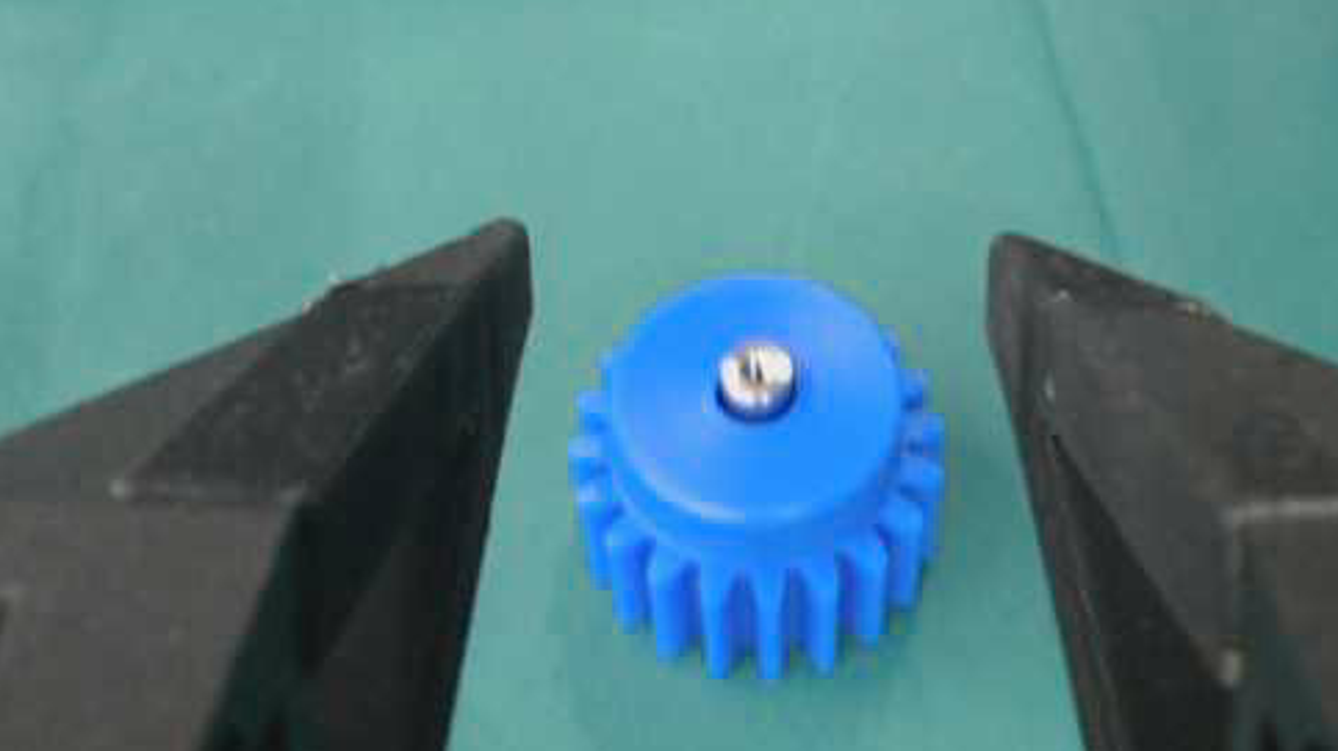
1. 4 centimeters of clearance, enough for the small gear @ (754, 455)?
No.
